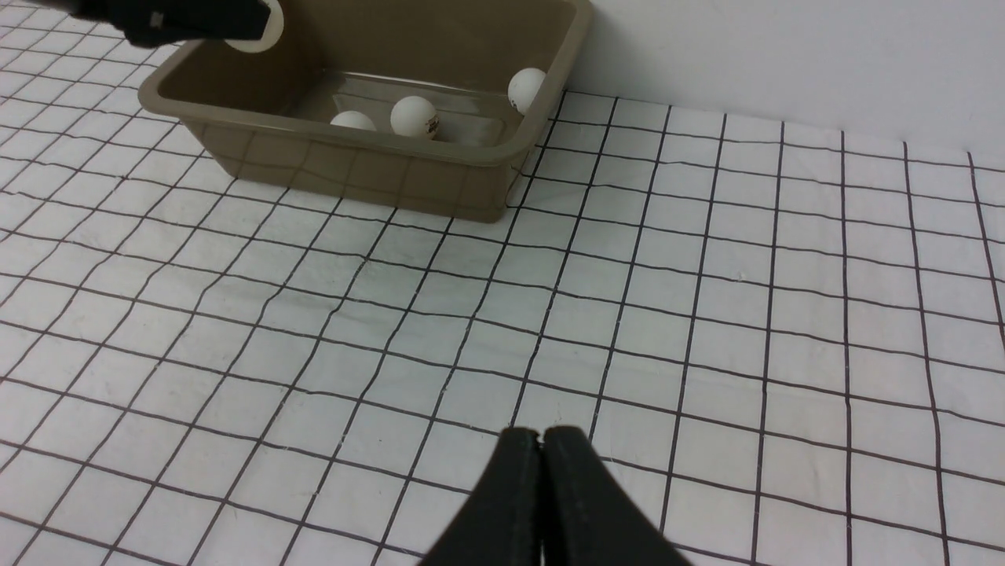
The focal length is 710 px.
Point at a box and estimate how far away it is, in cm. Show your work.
Location: (378, 170)
Opposite edges: (148, 111), (553, 111)
Size in the image = 553 - 148 = 405 px
Physical size ~ 29.9 cm
Distance = focal length * physical size / size in the image = 710 * 29.9 / 405 = 52.4 cm
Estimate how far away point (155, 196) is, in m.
0.590
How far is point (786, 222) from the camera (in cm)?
53.3
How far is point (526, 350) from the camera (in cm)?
46.5
